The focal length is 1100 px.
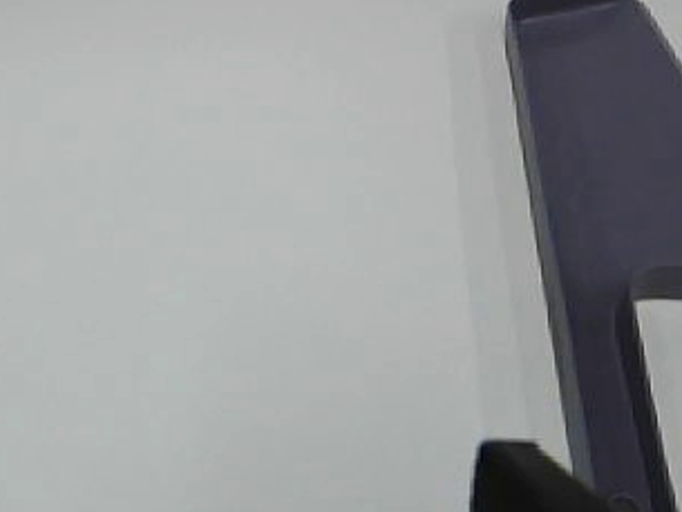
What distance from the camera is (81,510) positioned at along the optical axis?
1.307 ft

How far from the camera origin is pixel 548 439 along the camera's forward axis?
0.434m

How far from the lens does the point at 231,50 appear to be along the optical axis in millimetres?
586

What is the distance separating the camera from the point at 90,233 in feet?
1.612

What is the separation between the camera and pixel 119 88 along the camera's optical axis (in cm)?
56.1

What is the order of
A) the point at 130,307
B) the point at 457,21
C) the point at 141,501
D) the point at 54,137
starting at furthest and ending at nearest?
the point at 457,21 > the point at 54,137 > the point at 130,307 > the point at 141,501

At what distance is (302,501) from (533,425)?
0.095 meters

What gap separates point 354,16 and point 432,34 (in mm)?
45

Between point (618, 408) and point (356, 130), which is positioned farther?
point (356, 130)

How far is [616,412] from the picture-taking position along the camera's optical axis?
0.441 meters

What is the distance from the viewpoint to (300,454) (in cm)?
42.1

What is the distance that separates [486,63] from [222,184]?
0.163 m

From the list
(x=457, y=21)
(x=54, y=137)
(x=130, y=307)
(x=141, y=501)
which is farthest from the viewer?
(x=457, y=21)

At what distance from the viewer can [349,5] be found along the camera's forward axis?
61.7 cm

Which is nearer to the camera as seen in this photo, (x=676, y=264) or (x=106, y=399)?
(x=106, y=399)

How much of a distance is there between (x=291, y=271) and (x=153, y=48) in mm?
175

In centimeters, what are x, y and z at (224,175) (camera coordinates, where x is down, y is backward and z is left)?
(-3.8, -52.1, 5.5)

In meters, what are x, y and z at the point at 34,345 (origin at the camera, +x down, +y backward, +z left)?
(0.037, -0.448, 0.127)

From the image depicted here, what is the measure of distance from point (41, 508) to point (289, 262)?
0.153m

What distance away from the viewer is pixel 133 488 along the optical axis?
406mm

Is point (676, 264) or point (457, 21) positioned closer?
point (676, 264)

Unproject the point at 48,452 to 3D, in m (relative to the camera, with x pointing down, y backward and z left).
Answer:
(0.075, -0.414, 0.112)

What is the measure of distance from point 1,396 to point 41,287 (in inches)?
2.29
